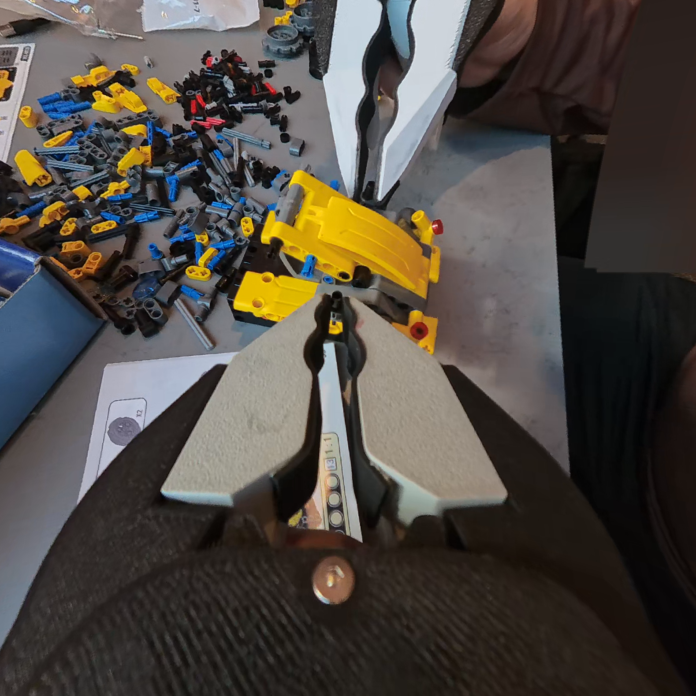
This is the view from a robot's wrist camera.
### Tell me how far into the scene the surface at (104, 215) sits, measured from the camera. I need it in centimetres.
23.0 cm

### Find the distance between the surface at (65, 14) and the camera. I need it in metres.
0.279 m

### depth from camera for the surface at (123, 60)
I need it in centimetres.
31.2 cm

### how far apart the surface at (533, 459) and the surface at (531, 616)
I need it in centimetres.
3.0 cm

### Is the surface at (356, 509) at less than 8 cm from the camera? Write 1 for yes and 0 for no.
0

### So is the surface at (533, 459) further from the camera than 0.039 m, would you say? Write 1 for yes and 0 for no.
1

